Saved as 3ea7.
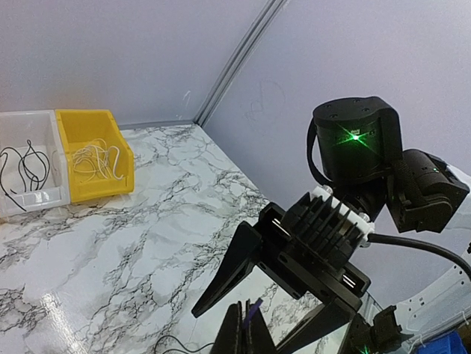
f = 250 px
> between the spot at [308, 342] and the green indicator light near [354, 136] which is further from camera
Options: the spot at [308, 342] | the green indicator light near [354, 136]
the green indicator light near [354, 136]
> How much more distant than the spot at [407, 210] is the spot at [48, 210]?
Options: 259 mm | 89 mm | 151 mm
151 mm
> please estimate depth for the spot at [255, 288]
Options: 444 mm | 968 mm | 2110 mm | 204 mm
444 mm
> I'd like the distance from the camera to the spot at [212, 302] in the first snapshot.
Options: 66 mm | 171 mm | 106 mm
171 mm
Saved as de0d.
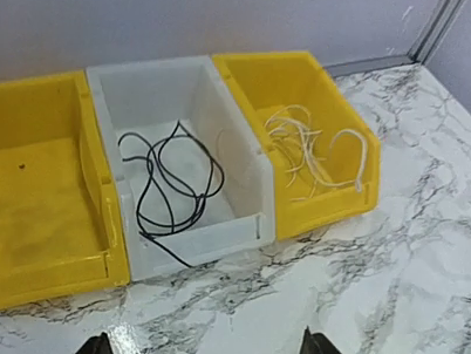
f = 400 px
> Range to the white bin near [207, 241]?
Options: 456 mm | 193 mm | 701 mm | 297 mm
297 mm
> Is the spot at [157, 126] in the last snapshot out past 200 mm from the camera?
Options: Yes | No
Yes
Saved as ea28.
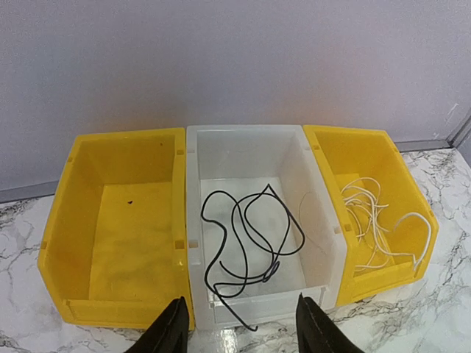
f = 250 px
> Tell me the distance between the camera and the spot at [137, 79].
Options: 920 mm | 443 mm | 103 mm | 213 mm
213 mm
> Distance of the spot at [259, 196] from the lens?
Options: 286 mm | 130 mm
286 mm
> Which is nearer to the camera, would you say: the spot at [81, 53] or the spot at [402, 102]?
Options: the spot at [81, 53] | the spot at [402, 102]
the spot at [81, 53]
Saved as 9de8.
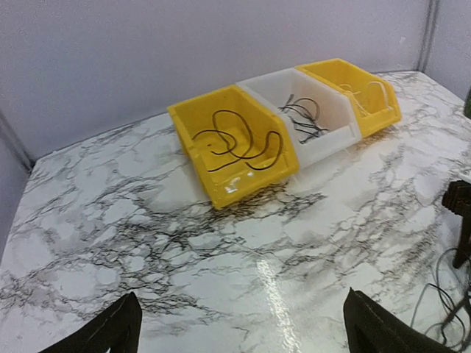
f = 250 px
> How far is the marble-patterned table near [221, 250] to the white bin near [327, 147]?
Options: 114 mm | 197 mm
197 mm
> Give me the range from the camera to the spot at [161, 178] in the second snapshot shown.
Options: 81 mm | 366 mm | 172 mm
366 mm
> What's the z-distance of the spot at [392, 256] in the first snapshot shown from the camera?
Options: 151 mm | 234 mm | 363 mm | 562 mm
562 mm
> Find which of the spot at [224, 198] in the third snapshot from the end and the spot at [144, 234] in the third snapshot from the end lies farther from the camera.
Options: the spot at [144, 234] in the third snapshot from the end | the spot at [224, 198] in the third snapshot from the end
the spot at [224, 198] in the third snapshot from the end
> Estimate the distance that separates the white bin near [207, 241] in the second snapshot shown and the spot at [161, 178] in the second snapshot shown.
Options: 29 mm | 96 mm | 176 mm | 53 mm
96 mm
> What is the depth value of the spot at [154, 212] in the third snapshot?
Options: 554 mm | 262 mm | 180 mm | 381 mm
262 mm
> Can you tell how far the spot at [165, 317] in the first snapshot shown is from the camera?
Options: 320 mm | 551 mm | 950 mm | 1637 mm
320 mm
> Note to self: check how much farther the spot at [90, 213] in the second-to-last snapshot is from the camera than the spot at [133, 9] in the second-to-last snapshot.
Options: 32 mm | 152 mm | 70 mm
70 mm
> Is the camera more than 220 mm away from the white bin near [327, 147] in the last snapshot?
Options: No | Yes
Yes
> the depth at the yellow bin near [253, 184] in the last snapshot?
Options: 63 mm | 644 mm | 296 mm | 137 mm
296 mm
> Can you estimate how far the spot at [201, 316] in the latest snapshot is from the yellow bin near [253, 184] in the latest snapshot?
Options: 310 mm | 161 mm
161 mm
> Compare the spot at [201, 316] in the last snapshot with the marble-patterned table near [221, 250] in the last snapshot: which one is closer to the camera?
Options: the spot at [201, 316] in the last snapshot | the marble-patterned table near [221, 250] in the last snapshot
the spot at [201, 316] in the last snapshot
